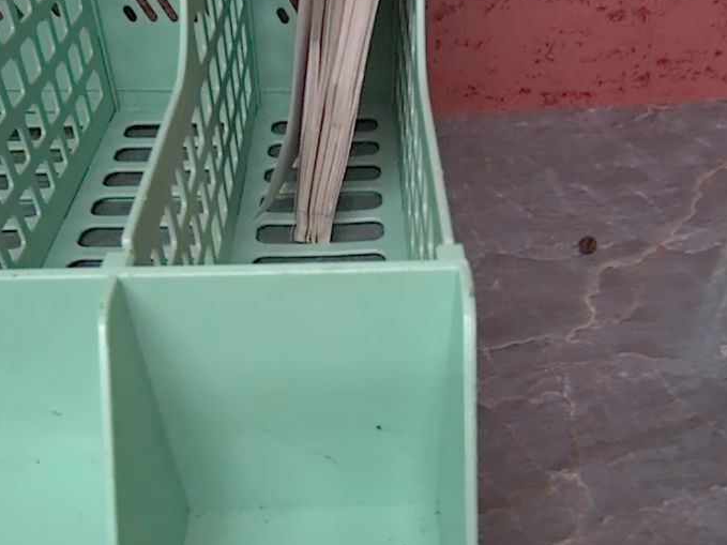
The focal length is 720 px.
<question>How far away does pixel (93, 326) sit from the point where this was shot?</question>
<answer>Maybe 17.5 centimetres.</answer>
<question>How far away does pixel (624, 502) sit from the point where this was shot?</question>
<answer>Maybe 22.5 centimetres.</answer>
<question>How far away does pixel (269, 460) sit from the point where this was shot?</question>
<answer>Maybe 20.0 centimetres.</answer>
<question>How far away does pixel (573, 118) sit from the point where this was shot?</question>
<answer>Maybe 43.6 centimetres.</answer>
